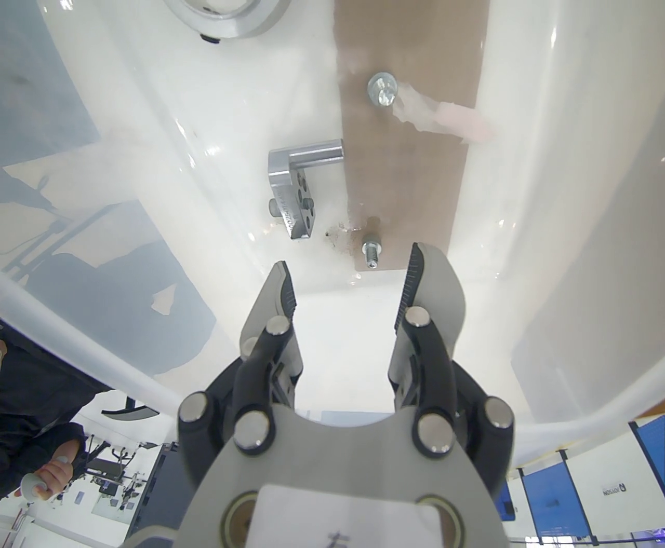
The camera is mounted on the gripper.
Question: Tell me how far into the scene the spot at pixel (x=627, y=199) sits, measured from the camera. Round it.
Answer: 13 cm

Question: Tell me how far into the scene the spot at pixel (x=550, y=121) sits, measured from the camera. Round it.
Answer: 11 cm

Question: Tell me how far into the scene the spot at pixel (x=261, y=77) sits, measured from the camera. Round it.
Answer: 10 cm

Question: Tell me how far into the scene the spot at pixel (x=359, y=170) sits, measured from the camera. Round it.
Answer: 13 cm

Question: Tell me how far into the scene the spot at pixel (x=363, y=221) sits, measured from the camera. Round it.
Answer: 15 cm

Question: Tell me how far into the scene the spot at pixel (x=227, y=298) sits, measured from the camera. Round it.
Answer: 20 cm

